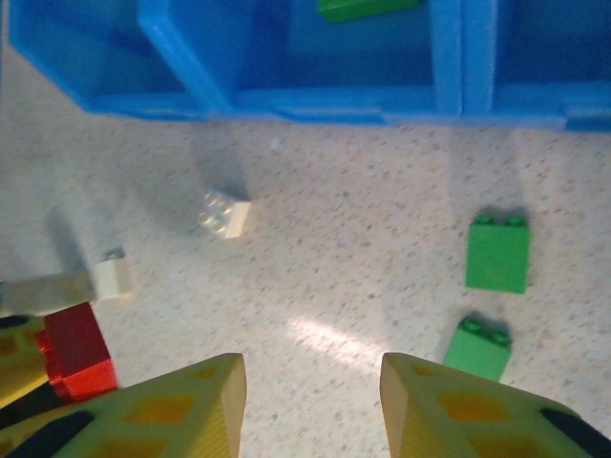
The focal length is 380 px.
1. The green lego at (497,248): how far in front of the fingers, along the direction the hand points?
The green lego at (497,248) is 0.116 metres ahead.
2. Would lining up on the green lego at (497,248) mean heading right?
Yes
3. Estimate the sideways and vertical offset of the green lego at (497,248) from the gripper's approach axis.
Move the gripper 0.106 metres right and 0.028 metres down.
